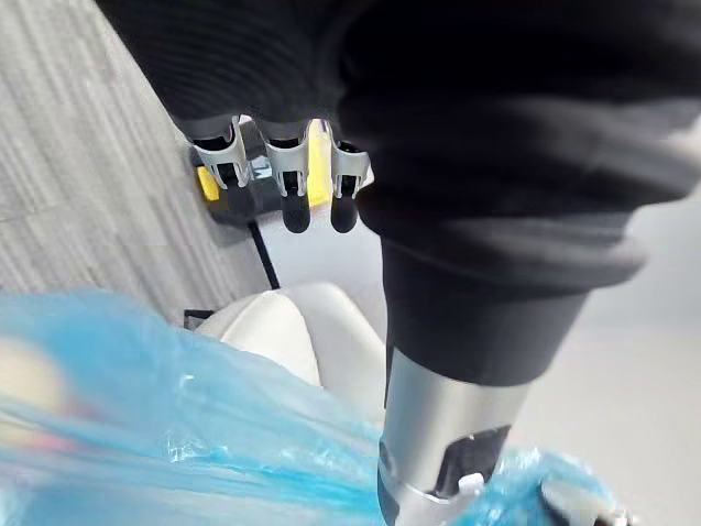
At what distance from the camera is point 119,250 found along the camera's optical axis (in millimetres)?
818

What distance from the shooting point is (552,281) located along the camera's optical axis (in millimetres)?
53

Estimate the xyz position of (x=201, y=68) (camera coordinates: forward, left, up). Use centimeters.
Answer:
(7.1, 3.1, 4.0)

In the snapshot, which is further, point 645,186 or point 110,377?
point 110,377

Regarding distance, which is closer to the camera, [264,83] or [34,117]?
[264,83]

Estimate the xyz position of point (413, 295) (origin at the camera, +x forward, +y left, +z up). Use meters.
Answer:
(0.064, -0.012, -0.006)

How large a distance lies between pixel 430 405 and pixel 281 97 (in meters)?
0.077

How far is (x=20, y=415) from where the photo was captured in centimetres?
12.4

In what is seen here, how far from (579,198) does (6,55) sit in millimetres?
977

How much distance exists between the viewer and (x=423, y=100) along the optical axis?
48 millimetres

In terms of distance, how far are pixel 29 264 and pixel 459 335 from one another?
32.87 inches

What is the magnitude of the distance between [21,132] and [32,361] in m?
0.763

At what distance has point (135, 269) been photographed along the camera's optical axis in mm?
852

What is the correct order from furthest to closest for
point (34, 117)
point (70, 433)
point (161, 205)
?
point (161, 205) → point (34, 117) → point (70, 433)

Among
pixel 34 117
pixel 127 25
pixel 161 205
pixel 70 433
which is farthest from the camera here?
pixel 161 205

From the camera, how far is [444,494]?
0.087m

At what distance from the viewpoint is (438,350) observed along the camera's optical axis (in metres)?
0.068

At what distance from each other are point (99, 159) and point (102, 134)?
66 mm

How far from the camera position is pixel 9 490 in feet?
0.356

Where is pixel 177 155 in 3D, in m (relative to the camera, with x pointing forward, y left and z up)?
(1.068, 0.537, 0.331)

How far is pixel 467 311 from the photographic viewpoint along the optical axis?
60 millimetres
